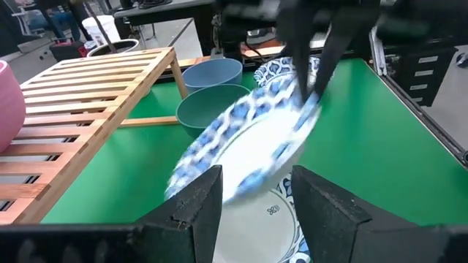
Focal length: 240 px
The teal bowl at [208, 101]: nearer than 27 centimetres to the end effector's fingertips? (Y/N) N
